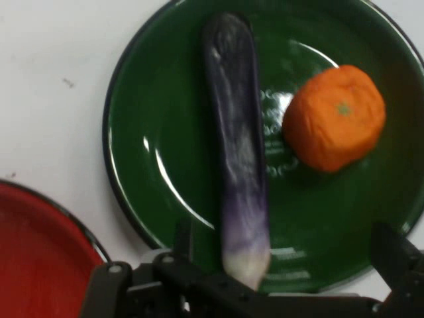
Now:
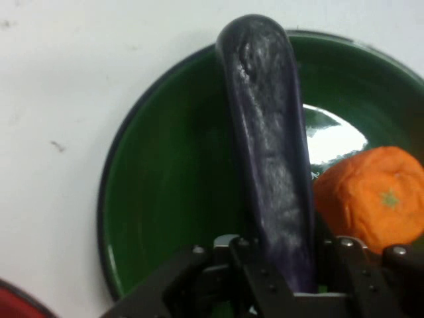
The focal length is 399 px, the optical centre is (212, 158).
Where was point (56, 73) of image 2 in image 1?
[62, 20]
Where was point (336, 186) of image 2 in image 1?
[300, 101]
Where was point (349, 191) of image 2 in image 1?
[309, 104]
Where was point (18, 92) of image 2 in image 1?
[31, 38]
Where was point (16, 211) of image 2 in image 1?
[37, 138]
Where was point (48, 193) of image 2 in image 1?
[62, 123]
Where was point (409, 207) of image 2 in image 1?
[360, 115]
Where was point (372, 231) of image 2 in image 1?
[327, 135]
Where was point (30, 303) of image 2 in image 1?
[52, 204]
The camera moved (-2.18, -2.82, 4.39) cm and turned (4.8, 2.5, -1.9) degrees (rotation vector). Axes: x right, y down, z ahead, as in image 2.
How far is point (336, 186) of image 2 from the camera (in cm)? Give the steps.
Match in image 1: (300, 101)
Lens distortion: small
With the camera's turn undone = (300, 101) rotated by (-4.8, -2.5, 1.9) degrees = (283, 138)
Parallax in x = 283 - 336 = -53 px
Pixels from centre = 283 - 212 = 71 px
Depth = (focal length * move right - pixels from centre * move ahead) / parallax = (399 * (-2.18) - 71 * 4.39) / (-53) = (-869.82 - 311.69) / (-53) = -1181.51 / (-53) = 22.3 cm
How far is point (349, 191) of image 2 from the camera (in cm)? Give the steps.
Match in image 1: (309, 104)
Lens distortion: small
With the camera's turn undone = (309, 104) rotated by (-4.8, -2.5, 1.9) degrees = (291, 141)
Parallax in x = 291 - 349 = -58 px
Pixels from centre = 291 - 212 = 79 px
Depth = (focal length * move right - pixels from centre * move ahead) / parallax = (399 * (-2.18) - 79 * 4.39) / (-58) = (-869.82 - 346.81) / (-58) = -1216.63 / (-58) = 21.0 cm
